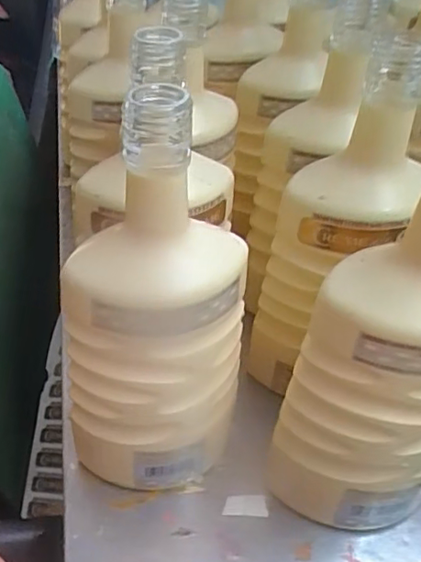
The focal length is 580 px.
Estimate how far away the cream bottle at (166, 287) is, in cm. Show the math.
Endpoints: (166, 85), (137, 489)
Physical span ≈ 23.0 cm
Span in the image = sqrt((166 - 137)^2 + (489 - 85)^2) = 405 px
Depth = focal length * physical span / span in the image = 580 * 23.0 / 405 = 32.9 cm
